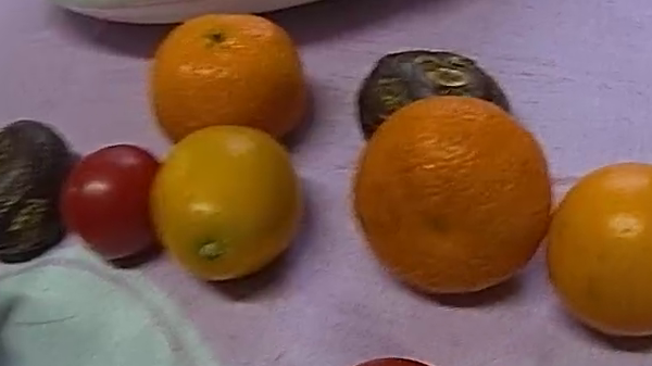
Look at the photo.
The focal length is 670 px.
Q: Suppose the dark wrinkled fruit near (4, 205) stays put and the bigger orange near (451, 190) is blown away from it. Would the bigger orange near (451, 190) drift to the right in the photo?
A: yes
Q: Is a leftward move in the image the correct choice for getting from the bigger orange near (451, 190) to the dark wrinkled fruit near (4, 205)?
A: yes
